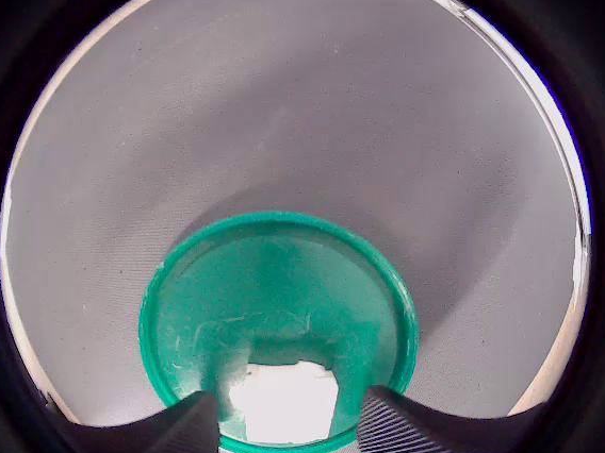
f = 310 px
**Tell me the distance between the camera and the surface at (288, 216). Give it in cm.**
8.1

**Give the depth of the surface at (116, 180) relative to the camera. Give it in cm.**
8.1

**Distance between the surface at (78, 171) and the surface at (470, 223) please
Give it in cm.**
15.0

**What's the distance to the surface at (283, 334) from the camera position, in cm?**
8.0

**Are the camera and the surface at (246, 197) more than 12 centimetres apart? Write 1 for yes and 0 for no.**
0

